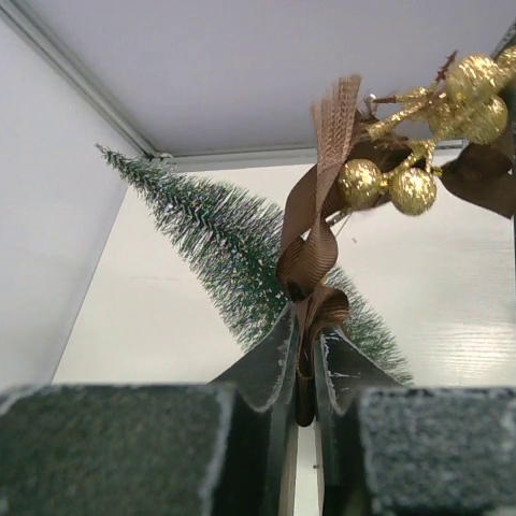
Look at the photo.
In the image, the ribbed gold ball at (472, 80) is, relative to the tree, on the right.
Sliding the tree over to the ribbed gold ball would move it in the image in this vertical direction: up.
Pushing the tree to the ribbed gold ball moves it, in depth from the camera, closer
